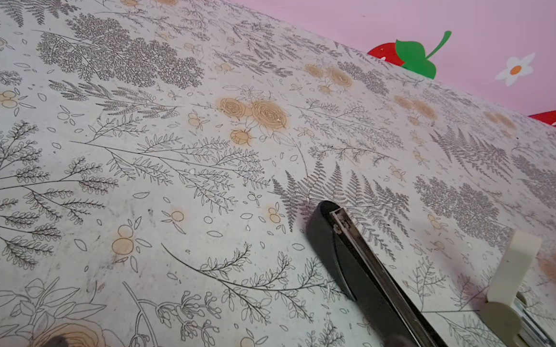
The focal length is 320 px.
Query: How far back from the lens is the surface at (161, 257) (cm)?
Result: The surface at (161, 257) sits about 19.7 centimeters away.
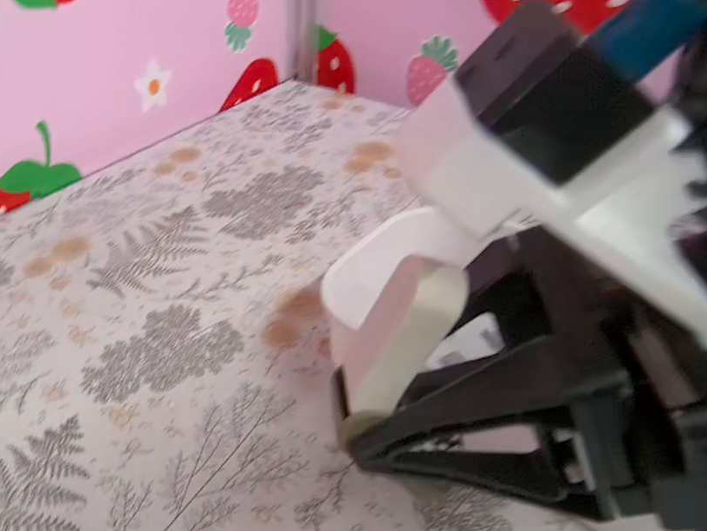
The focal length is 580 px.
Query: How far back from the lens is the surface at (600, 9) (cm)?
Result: The surface at (600, 9) sits about 73.3 centimeters away.
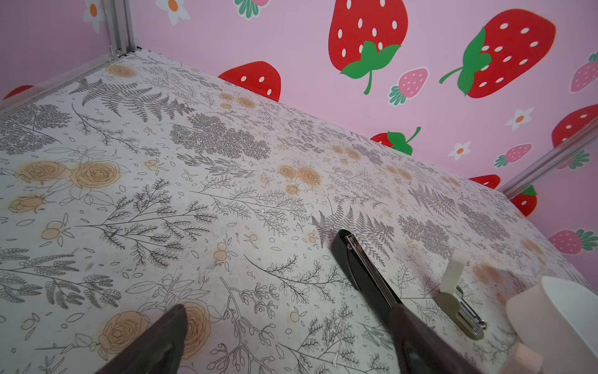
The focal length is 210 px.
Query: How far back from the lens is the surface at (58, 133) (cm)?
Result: The surface at (58, 133) sits about 24.0 centimeters away.
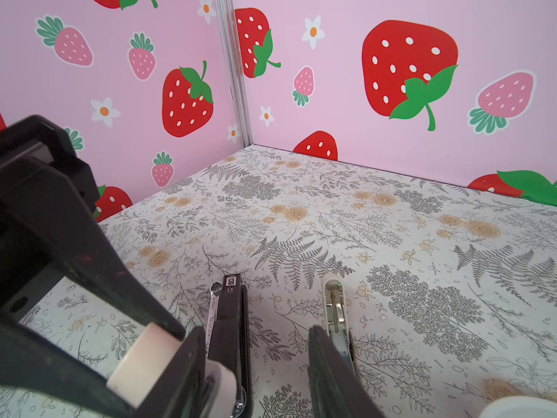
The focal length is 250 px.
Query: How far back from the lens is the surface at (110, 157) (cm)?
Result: The surface at (110, 157) sits about 57.9 centimeters away.
